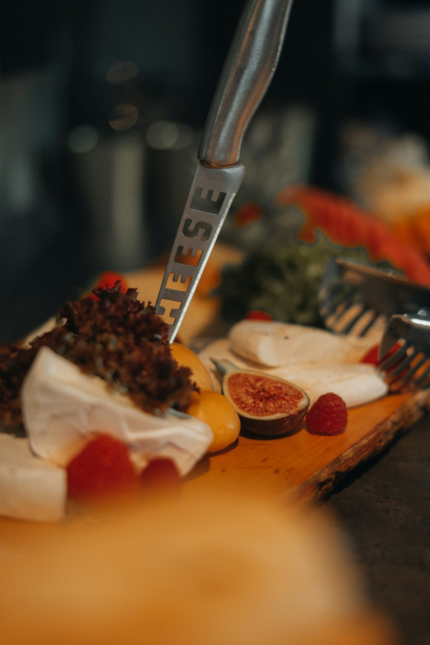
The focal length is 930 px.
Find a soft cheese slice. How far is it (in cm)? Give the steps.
Location: (100, 411)
Endpoints: (21, 392), (207, 449)
Size in the image = sqrt((207 - 21)^2 + (449 - 392)^2) = 195 px
True size: about 7.7 cm
Distance = focal length * true size / size in the image = 930 * 7.7 / 195 = 36.7 cm
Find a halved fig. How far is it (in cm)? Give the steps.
Location: (262, 400)
Endpoints: (211, 358), (299, 422)
Size in the image = sqrt((299 - 211)^2 + (422 - 358)^2) = 109 px
True size: about 5.0 cm
Distance = focal length * true size / size in the image = 930 * 5.0 / 109 = 42.7 cm
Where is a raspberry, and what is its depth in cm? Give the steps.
Location: (102, 472)
Endpoints: (68, 491), (129, 457)
Size in the image = sqrt((129 - 68)^2 + (491 - 457)^2) = 70 px
True size: about 2.7 cm
Distance = focal length * true size / size in the image = 930 * 2.7 / 70 = 35.9 cm
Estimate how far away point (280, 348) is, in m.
0.480
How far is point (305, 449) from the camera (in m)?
0.418
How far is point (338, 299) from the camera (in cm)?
53.6
